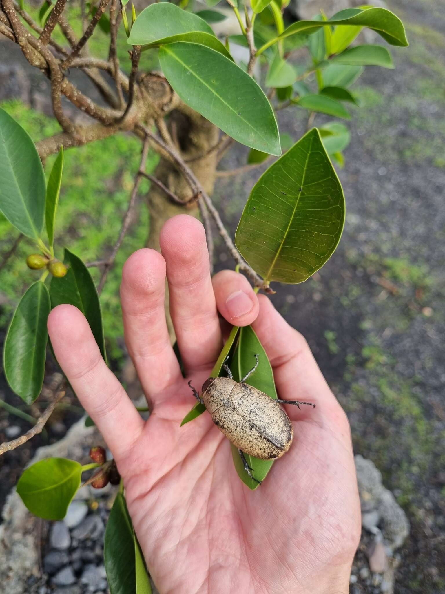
### The thin twig @ x=208, y=205 — how wide is it in reality, in mm?
approximately 3 mm

### Guess how far the thin twig @ x=208, y=205 is from the lens. Answer in mm.
approximately 211 mm

### In the actual world, the thin twig @ x=208, y=205 is how far from the green leaf @ x=261, y=384, in mm?
approximately 73 mm

### How far away from the viewer does the green leaf @ x=261, y=384 sit, in mm?
approximately 197 mm

